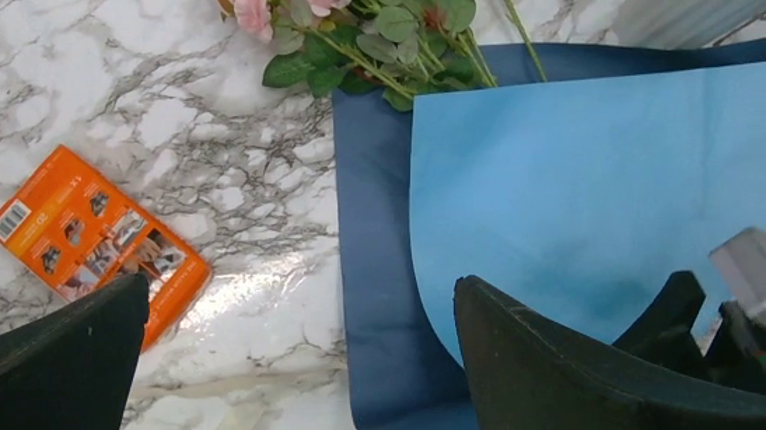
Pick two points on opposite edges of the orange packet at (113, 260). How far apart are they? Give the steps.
Actual size ≈ 18.1 cm
Edge pixels: (22, 186), (181, 315)
Size in the image = √((181 − 22)² + (315 − 186)²) = 205 px
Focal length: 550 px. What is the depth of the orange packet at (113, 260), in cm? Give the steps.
Depth = focal length × actual size / size in the image = 550 × 18.1 / 205 = 48.6 cm
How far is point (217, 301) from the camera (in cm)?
49.6
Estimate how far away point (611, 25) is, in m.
0.542
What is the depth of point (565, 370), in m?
0.083
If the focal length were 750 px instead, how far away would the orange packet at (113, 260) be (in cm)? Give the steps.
Depth = focal length × actual size / size in the image = 750 × 18.1 / 205 = 66.2 cm
